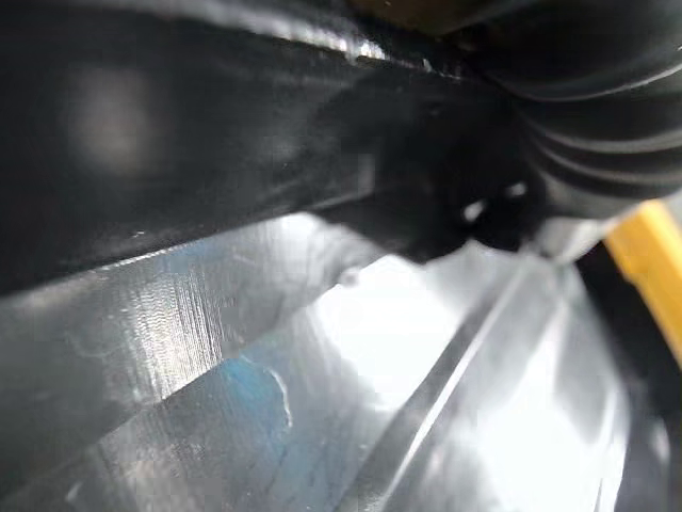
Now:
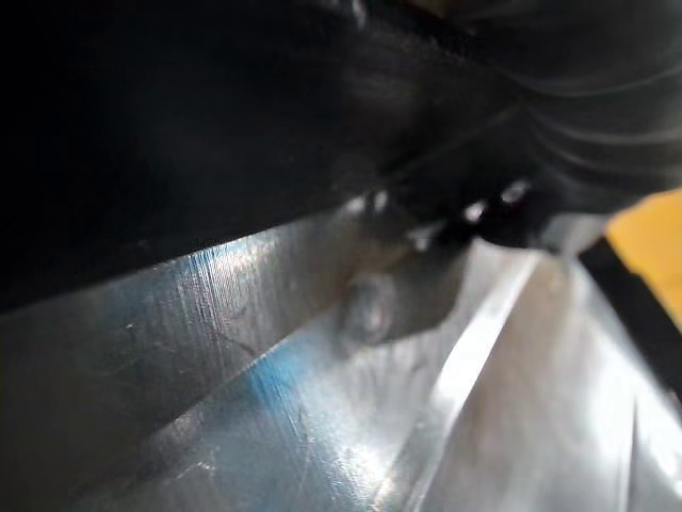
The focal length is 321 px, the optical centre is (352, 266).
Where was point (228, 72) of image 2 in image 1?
on the gripper
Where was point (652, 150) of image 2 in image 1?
on the gripper
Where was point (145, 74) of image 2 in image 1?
on the gripper
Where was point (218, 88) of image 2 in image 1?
on the gripper
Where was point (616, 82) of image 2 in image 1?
on the gripper
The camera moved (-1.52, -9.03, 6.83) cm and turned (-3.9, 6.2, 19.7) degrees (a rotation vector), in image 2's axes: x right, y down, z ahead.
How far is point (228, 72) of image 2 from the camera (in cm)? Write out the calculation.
Same point in image 1: it moves with the camera, so can't triangulate
Depth by eye ≈ 4.1 cm
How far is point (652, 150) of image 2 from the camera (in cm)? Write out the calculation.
Same point in image 1: it moves with the camera, so can't triangulate
Depth by eye ≈ 6.1 cm
